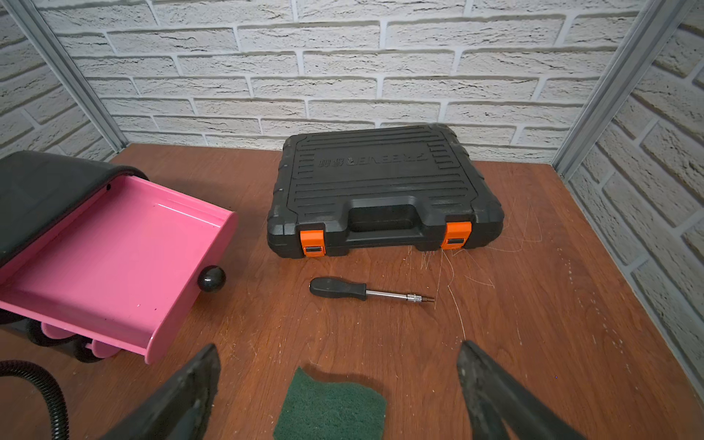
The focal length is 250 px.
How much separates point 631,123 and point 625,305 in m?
0.282

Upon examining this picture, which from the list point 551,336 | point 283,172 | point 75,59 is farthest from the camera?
point 75,59

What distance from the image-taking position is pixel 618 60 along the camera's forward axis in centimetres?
41.0

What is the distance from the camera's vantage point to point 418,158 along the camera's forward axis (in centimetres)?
46.6

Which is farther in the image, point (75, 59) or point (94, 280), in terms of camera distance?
point (75, 59)

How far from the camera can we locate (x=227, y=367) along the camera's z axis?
1.059ft

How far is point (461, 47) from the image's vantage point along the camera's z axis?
1.479ft

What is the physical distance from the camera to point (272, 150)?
25.55 inches

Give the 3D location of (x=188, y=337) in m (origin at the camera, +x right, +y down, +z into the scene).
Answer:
(-0.214, 0.160, 0.350)

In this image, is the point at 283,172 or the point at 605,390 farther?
the point at 283,172

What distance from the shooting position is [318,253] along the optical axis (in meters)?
0.404

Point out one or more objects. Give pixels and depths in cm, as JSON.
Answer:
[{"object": "black-handled screwdriver", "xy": [366, 292], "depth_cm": 36.8}, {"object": "closed black tool case", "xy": [381, 191], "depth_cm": 41.1}, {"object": "green-topped sponge", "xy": [330, 407], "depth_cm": 27.3}, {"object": "pink drawer", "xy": [114, 259], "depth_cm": 29.3}]

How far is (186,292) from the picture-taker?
270mm

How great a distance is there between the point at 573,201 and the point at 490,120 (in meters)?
0.218

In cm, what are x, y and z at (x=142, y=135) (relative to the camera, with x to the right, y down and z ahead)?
(-59.8, -23.0, 75.1)

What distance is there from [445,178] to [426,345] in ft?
0.817

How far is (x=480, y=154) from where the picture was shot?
1.907ft

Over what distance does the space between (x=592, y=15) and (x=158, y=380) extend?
809mm
